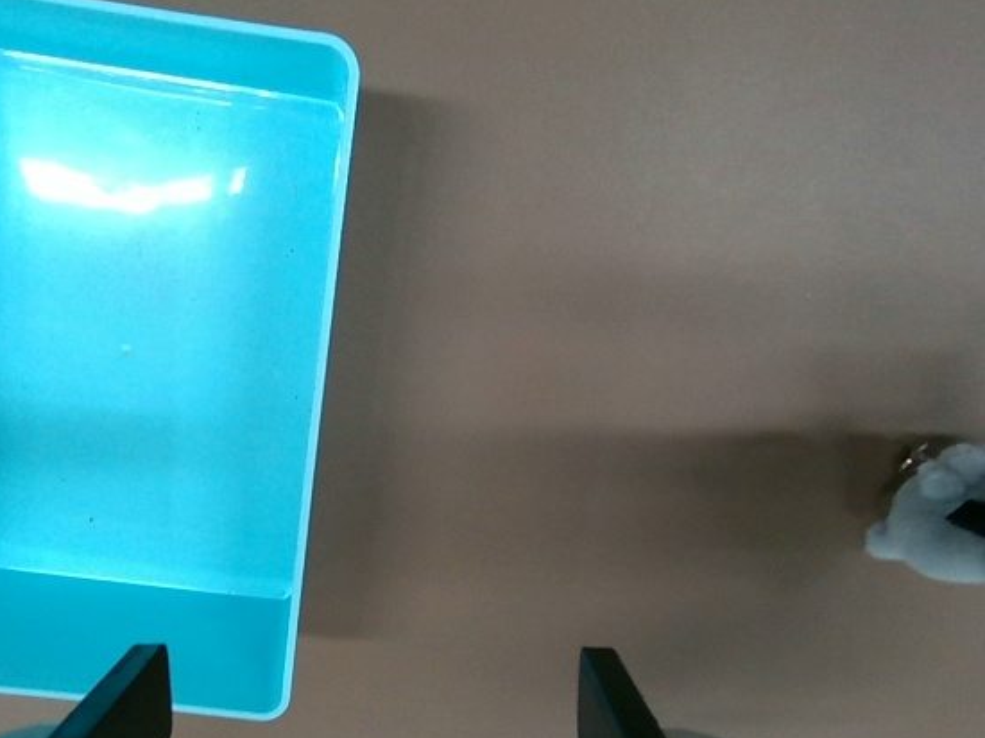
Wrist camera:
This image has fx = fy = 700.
toy (x, y):
(926, 523)
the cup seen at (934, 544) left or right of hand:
not in the image
